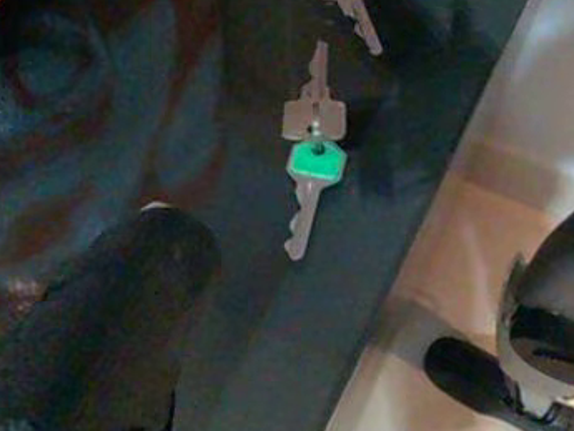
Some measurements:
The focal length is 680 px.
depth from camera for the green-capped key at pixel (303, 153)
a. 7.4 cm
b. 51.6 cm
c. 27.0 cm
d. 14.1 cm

c.

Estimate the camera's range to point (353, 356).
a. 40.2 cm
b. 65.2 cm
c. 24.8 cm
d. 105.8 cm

c.

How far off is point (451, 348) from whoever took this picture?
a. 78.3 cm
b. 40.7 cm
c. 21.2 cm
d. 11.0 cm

a.

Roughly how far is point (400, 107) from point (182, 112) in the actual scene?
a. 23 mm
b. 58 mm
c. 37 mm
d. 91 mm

d.

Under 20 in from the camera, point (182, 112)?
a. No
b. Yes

b.

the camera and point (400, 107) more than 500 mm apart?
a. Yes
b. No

b.

